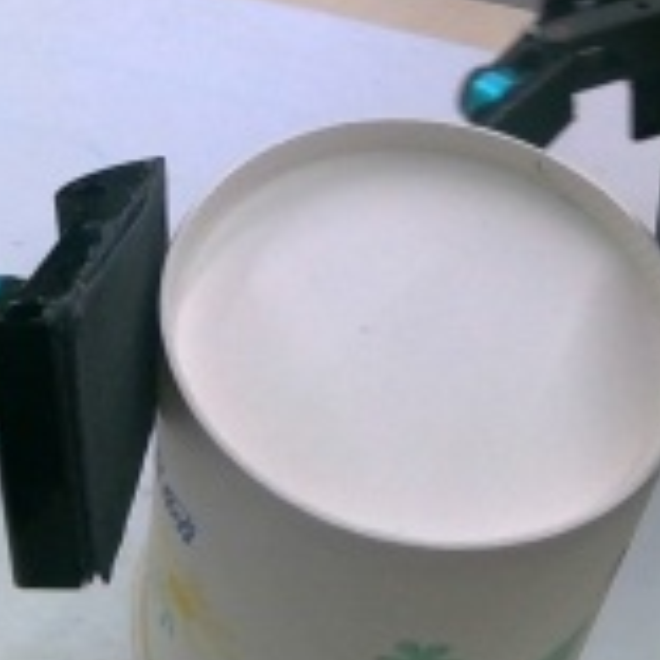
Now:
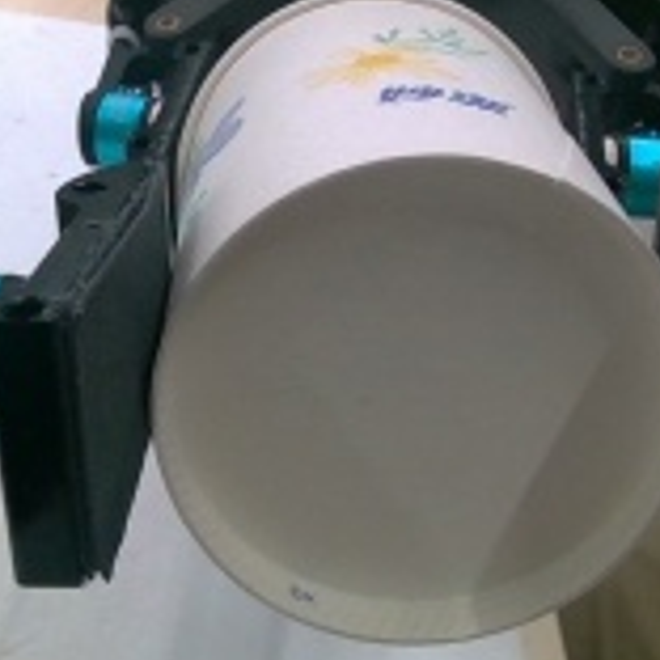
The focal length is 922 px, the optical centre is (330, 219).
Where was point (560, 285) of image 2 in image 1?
moved
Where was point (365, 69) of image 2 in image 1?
out of view
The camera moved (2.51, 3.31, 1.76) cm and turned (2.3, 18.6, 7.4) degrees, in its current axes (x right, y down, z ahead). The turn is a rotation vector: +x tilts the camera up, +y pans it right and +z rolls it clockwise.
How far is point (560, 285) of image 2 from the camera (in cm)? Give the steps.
Same point in image 1: it moved, so can't triangulate
Depth by eye ≈ 8.6 cm
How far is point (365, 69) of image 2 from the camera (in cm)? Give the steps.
Same point in image 1: out of view, so can't triangulate
Depth by eye ≈ 10.3 cm
